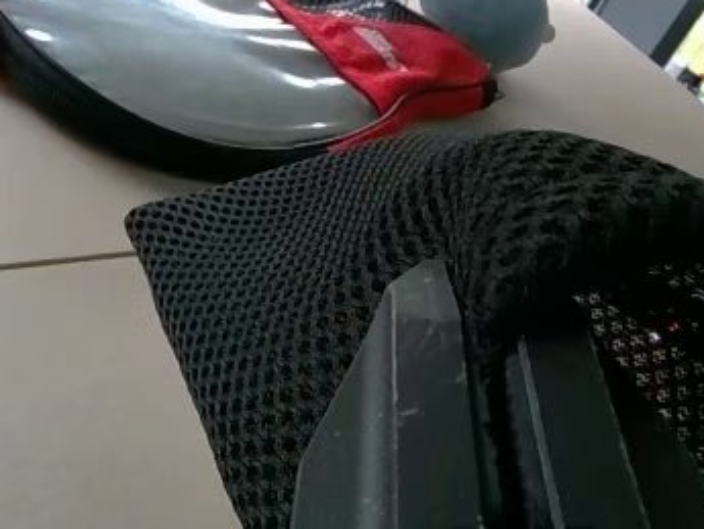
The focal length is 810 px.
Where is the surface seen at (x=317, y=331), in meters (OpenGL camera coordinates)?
(-0.005, -0.010, -0.121)

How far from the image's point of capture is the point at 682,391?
0.107 metres

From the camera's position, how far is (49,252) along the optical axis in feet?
0.885

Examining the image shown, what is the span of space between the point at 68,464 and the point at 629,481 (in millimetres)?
184

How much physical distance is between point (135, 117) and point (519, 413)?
0.897ft

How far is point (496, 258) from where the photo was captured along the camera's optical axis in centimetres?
7.7

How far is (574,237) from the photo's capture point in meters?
0.076

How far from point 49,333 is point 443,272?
0.633 feet

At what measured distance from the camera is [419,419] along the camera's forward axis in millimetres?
64

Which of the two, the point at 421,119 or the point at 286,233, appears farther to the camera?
the point at 421,119

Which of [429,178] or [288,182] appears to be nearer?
[429,178]

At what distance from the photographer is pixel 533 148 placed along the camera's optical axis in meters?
0.100

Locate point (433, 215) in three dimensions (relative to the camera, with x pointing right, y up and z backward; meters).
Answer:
(0.011, 0.007, -0.107)

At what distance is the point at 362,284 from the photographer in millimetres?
118

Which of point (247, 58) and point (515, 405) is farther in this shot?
point (247, 58)

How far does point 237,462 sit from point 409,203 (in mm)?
45

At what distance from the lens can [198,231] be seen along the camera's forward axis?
0.177 metres

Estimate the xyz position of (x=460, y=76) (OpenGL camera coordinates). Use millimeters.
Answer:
(60, 105, -442)

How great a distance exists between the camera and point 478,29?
0.507m

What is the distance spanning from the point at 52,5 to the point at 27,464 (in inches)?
8.71

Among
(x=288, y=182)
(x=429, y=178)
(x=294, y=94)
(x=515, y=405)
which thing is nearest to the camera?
(x=515, y=405)

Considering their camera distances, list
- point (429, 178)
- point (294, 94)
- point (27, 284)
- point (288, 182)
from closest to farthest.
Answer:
point (429, 178) → point (288, 182) → point (27, 284) → point (294, 94)
